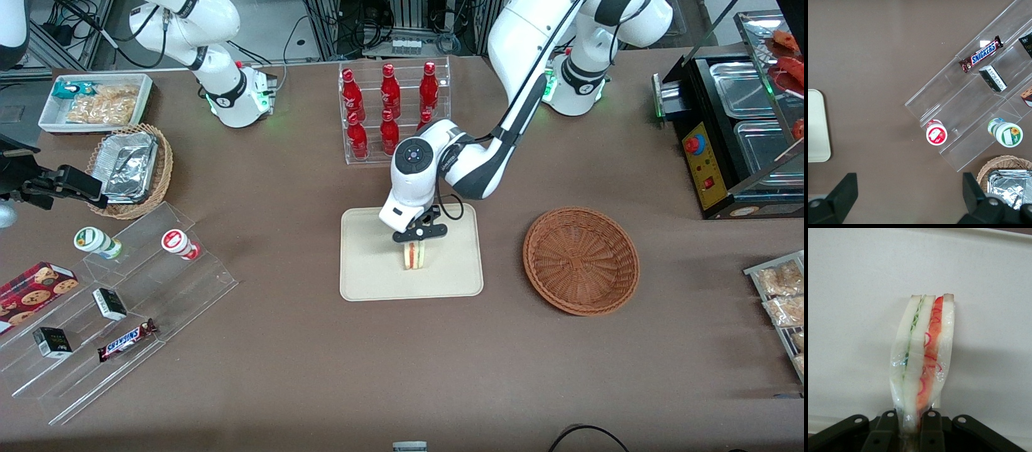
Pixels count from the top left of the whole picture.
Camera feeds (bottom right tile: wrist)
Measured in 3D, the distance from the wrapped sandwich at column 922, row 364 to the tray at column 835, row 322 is 14.6 centimeters.
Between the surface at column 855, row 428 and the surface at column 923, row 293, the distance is 15.8 centimeters.
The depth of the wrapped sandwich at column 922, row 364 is 12.7 centimeters.
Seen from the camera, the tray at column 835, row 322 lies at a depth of 22.3 centimeters.
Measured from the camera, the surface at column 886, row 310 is 21.9 centimeters away.
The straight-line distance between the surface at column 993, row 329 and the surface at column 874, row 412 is 18.6 centimeters.
